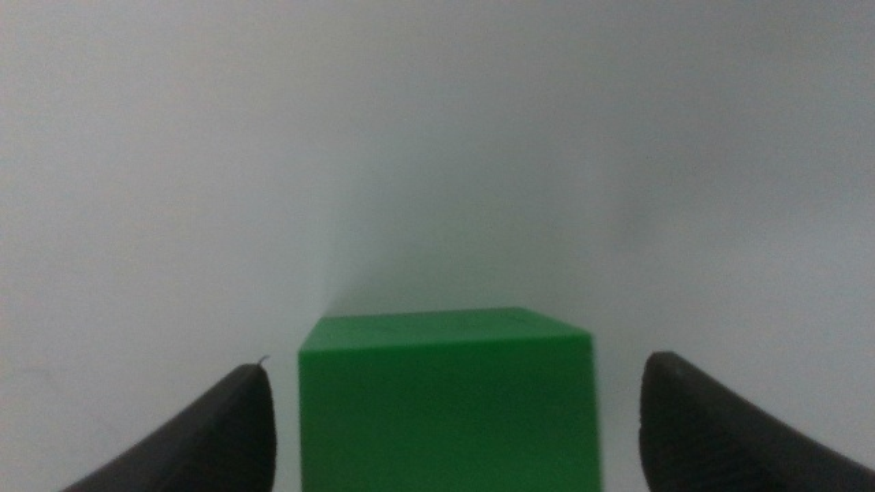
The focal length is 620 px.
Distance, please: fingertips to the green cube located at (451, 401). 0.3 inches.
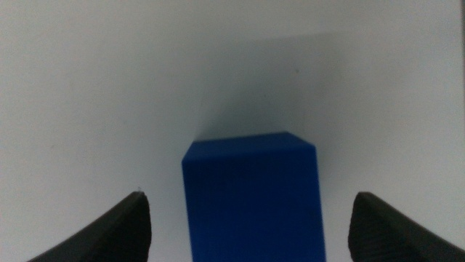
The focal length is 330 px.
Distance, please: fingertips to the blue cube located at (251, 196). 0.5 inches.
